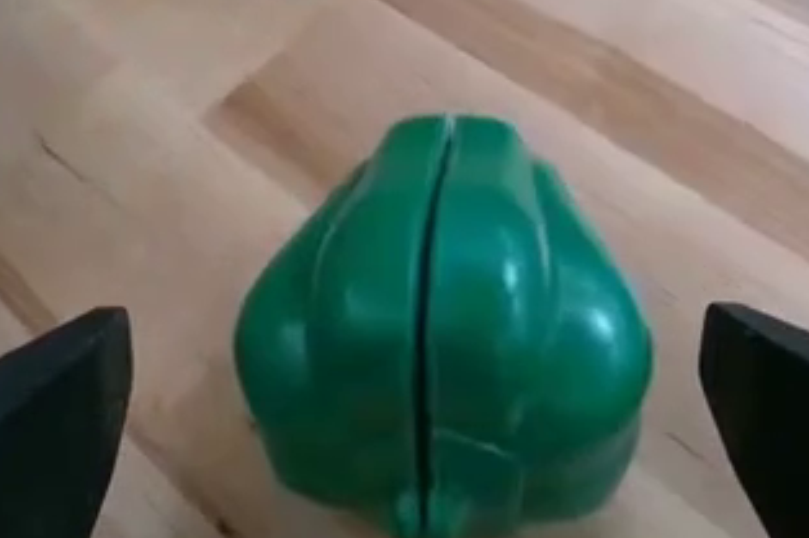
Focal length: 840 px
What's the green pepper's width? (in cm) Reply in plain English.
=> The green pepper has a width of 4.7 centimetres.
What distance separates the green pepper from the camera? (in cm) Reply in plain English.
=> Measured from the camera, the green pepper is 8.4 centimetres away.
